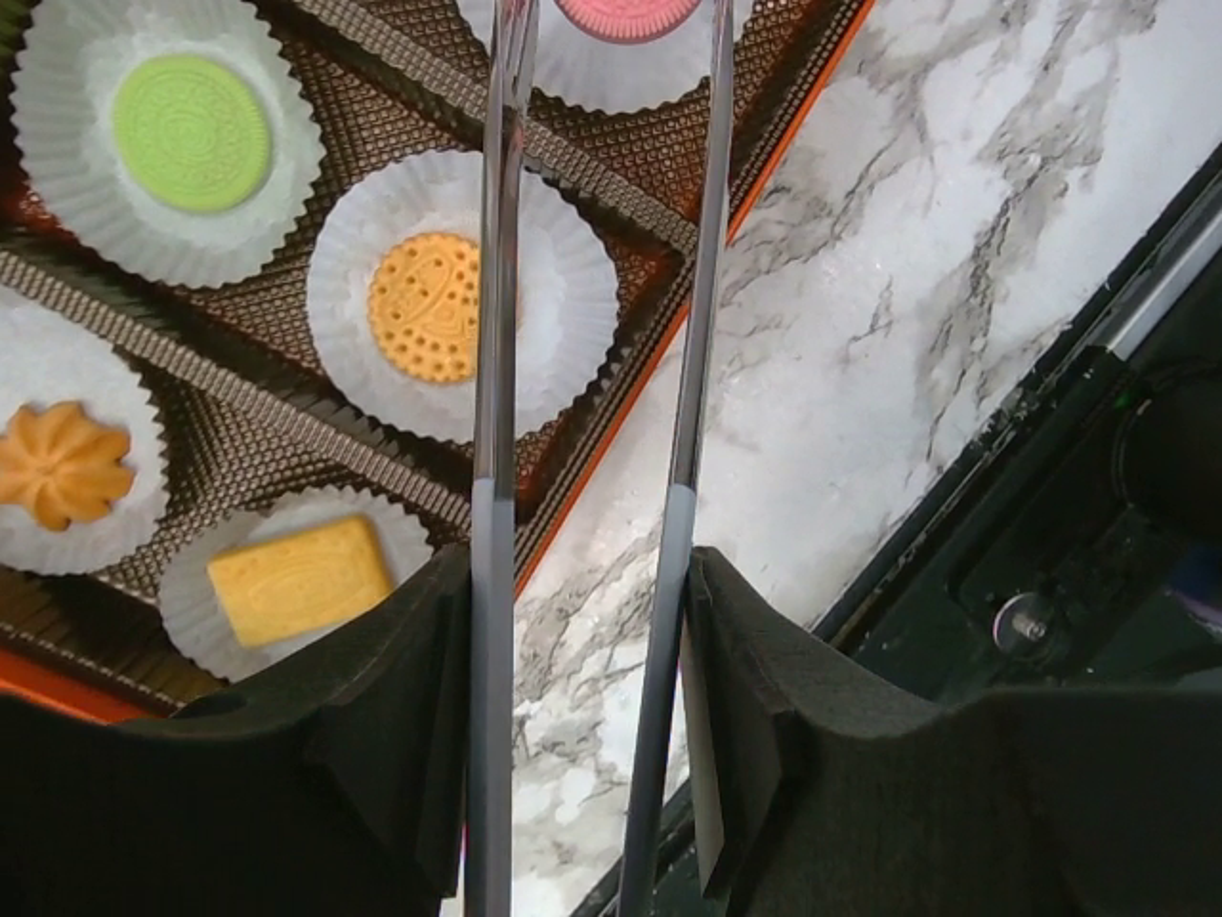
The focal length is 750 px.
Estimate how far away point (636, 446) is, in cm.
27.5
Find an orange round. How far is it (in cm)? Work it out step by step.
Position in the image: (422, 306)
Endpoints: (422, 234), (422, 379)
Size in pixels = 379 - 234 = 145 px
Physical size ≈ 4.6 cm
Distance from the camera = focal length · physical size / size in pixels = 750 · 4.6 / 145 = 23.8 cm
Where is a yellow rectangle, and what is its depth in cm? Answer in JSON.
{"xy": [296, 579], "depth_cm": 25.7}
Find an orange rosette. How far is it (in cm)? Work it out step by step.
Position in the image: (60, 463)
Endpoints: (67, 402), (67, 528)
Size in pixels = 528 - 402 = 126 px
Physical size ≈ 4.2 cm
Distance from the camera = focal length · physical size / size in pixels = 750 · 4.2 / 126 = 25.0 cm
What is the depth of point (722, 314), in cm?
26.8
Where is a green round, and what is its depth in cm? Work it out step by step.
Position in the image: (191, 128)
Endpoints: (124, 164), (257, 102)
Size in pixels = √((257 - 124)² + (164 - 102)²) = 147 px
Physical size ≈ 4.5 cm
Distance from the camera = focal length · physical size / size in pixels = 750 · 4.5 / 147 = 23.0 cm
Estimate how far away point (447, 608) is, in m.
0.115
